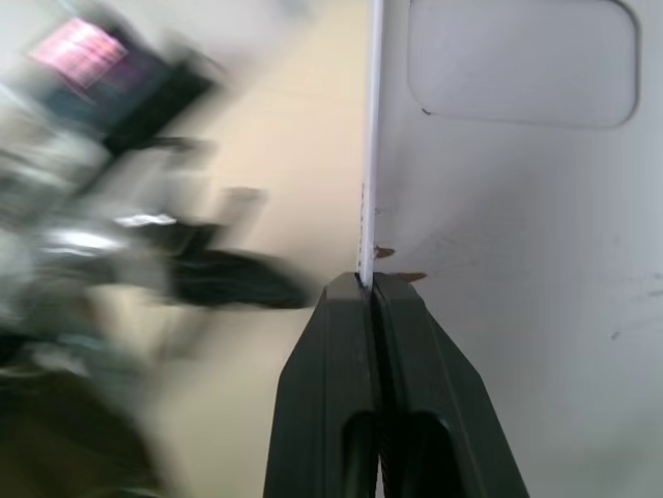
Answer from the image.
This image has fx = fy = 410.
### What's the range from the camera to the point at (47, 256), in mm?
274 millimetres

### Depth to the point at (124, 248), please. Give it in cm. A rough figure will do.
25 centimetres

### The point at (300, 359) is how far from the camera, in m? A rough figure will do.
0.07 metres

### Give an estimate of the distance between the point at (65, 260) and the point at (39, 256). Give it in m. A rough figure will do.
0.04 metres

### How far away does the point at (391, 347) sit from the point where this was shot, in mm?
68 millimetres

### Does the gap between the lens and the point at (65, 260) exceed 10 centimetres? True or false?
true

